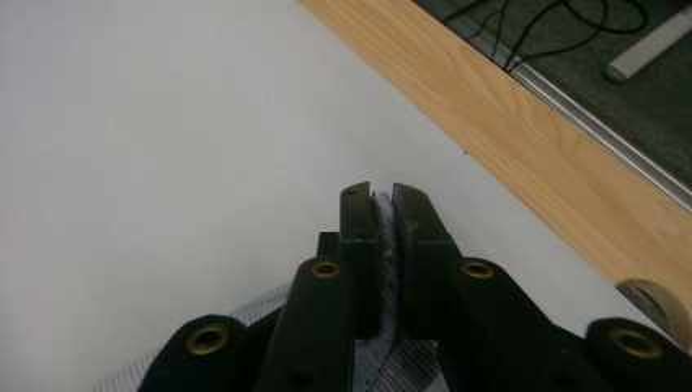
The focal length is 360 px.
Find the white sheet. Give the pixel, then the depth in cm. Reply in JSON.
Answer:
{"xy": [162, 164], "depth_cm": 24.7}

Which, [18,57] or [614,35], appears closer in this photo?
[18,57]

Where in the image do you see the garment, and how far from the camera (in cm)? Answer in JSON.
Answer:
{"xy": [389, 245], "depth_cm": 9.4}

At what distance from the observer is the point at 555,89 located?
1066mm

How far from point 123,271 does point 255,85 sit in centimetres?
16.0

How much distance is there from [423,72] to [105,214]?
0.857 feet

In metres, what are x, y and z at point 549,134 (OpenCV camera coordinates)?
(0.158, -0.048, 0.272)

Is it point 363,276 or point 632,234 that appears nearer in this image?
point 363,276

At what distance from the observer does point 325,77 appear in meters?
0.276

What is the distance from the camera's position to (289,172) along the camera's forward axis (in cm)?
24.3

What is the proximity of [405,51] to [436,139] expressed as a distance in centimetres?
10.5

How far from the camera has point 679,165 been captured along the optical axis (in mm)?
956

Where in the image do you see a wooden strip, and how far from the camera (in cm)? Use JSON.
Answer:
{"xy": [521, 123], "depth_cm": 27.6}

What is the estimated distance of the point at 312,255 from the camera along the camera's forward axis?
21.6cm

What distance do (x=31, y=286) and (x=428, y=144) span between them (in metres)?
0.267

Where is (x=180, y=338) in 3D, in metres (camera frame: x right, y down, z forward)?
(-0.028, 0.024, 0.060)

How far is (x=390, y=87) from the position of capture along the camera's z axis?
271 millimetres

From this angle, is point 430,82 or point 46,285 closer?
point 46,285

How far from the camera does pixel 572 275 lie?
8.25 inches

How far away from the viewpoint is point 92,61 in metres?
0.287
